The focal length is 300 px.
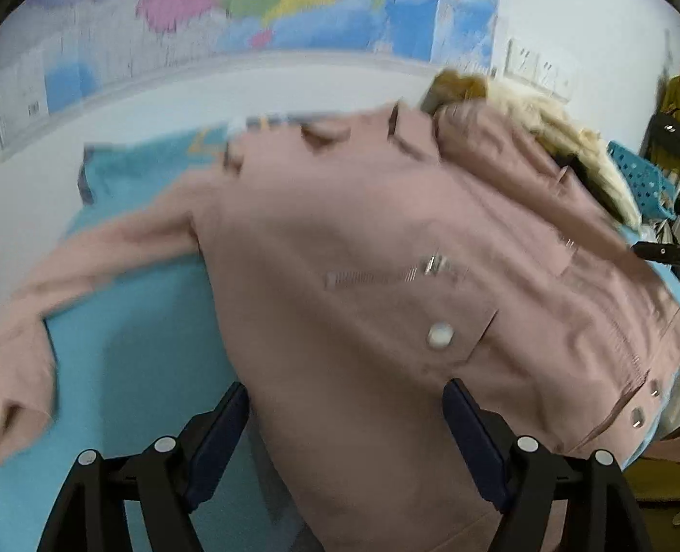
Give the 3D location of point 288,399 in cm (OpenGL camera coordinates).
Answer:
(-2.2, -5.0, -11.4)

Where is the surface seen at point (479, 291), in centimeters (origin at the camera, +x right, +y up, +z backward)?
(9.7, -0.9, -19.2)

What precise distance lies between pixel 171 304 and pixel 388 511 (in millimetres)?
186

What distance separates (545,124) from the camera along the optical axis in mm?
382

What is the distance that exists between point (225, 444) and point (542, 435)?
0.15m

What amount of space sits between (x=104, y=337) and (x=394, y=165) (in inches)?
12.74

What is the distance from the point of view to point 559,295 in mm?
197

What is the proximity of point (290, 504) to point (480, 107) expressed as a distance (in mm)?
479

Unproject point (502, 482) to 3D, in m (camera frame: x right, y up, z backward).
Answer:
(0.042, -0.052, -0.055)

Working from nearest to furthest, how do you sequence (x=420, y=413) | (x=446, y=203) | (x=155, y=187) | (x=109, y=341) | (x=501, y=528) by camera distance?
(x=501, y=528) → (x=420, y=413) → (x=109, y=341) → (x=446, y=203) → (x=155, y=187)

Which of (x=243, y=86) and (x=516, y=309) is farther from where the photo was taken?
(x=243, y=86)

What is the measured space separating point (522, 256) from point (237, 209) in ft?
0.81

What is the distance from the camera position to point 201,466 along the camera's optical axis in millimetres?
62

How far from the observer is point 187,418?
13.1 cm

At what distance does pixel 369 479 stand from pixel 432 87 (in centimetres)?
55.1

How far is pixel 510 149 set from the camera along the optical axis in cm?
34.2

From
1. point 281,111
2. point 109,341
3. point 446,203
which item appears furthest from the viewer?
point 281,111

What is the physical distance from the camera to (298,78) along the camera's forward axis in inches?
14.87

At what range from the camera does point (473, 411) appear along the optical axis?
0.08 meters

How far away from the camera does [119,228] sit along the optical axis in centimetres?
20.6

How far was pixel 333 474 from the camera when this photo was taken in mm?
93

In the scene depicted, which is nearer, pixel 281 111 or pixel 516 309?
pixel 516 309

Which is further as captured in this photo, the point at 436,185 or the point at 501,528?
the point at 436,185
